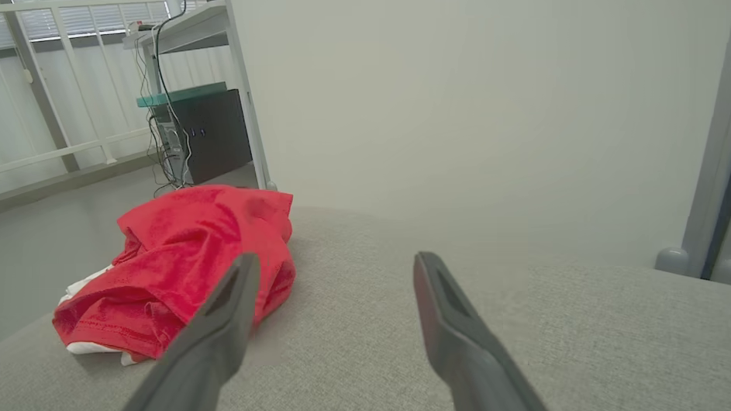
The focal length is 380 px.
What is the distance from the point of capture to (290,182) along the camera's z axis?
1093mm

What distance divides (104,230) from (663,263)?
79.06 inches

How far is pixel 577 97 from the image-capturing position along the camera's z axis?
0.610m

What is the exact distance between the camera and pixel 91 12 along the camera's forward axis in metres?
2.056

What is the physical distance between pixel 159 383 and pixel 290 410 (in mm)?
188

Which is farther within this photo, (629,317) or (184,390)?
(629,317)

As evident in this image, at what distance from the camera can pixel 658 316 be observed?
0.282 meters

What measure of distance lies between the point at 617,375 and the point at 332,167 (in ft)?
2.612

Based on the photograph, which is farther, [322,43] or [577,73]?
[322,43]

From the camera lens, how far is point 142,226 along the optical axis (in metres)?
0.353

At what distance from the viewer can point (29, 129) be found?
6.589 feet

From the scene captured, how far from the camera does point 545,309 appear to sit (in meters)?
0.294

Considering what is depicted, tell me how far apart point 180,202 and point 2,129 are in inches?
96.05

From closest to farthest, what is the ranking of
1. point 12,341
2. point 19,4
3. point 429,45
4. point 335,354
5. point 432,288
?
point 432,288 < point 335,354 < point 12,341 < point 429,45 < point 19,4

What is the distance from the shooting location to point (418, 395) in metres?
0.226

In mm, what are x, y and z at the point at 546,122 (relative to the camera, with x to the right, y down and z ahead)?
(285, -131, 647)

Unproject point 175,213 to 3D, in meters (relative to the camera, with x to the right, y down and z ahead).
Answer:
(-0.190, 0.007, 0.364)

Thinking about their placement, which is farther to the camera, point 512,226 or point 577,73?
point 512,226

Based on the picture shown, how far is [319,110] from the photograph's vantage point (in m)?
0.925

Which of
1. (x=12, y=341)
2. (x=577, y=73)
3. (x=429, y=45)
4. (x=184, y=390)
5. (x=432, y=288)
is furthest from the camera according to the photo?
(x=429, y=45)

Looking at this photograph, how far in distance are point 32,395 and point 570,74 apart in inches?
29.33

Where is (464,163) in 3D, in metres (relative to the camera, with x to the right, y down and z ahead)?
(0.185, -0.080, 0.753)

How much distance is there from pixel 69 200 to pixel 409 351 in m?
2.695
